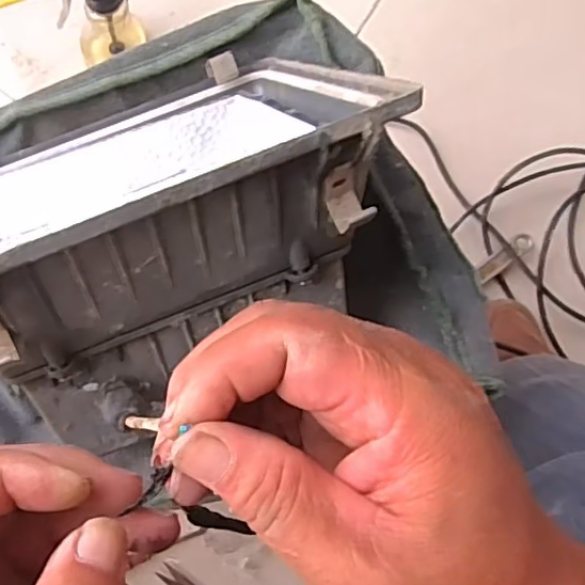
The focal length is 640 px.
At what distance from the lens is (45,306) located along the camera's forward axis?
29.0 centimetres

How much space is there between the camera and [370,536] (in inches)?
6.46

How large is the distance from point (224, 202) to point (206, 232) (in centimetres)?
1.8

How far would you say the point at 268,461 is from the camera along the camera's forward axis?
167mm

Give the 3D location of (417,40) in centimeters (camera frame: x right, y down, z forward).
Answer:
(13.5, -29.1, 82.9)

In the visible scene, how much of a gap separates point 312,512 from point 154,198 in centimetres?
15.4

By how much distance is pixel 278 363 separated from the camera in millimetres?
168

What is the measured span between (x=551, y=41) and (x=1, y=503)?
2.825 feet

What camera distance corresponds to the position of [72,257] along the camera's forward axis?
27.7cm

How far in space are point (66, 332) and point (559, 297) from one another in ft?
2.113

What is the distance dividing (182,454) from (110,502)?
0.038 metres

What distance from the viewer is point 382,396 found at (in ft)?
0.543

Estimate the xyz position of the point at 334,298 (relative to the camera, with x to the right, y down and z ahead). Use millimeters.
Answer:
(20, 6, 377)

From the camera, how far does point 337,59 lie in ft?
1.426

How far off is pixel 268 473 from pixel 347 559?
0.029m

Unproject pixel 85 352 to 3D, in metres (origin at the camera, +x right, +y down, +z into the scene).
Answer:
(-0.113, 0.034, 0.329)

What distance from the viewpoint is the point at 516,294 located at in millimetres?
759

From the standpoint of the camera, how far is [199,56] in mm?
440
